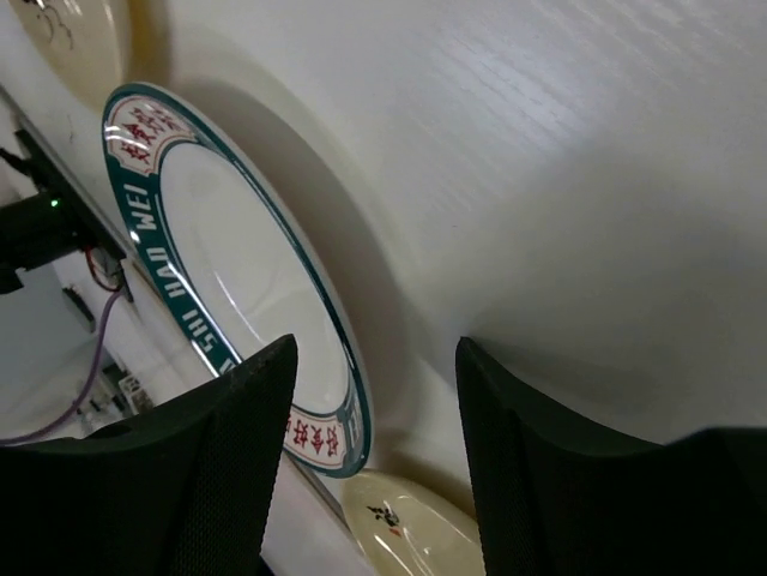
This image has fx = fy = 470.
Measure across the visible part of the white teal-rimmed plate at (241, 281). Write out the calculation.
Actual span ≈ 18.2 cm
Opposite edges: (122, 87), (358, 471)
Span in the image = sqrt((358 - 122)^2 + (471 - 87)^2) = 451 px
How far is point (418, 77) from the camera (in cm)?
10.8
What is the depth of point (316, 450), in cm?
24.6
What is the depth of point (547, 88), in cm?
8.8
